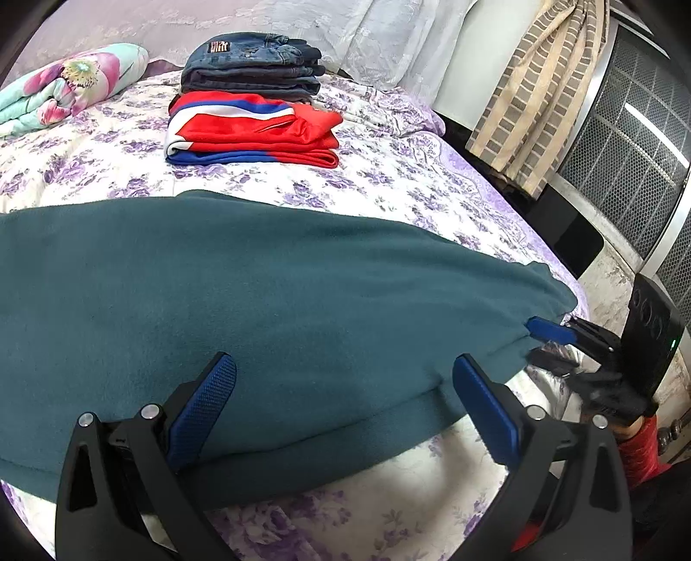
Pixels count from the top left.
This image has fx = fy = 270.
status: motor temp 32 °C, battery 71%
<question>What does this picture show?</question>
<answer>A dark green cloth is spread on a bed with a purple floral sheet, with folded clothes behind it and black grippers with blue pads in front and at the right.</answer>
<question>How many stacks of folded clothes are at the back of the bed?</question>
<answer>Two</answer>
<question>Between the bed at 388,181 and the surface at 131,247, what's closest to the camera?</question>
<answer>The surface at 131,247 is the nearer one.</answer>
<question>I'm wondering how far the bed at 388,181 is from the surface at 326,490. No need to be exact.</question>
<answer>roughly 371 millimeters</answer>
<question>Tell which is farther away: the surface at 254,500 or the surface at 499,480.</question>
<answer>The more distant is the surface at 499,480.</answer>
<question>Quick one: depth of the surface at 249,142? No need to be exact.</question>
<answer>Around 240 millimeters.</answer>
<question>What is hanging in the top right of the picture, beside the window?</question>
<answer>A patterned curtain</answer>
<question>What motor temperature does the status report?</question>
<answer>32 °C</answer>
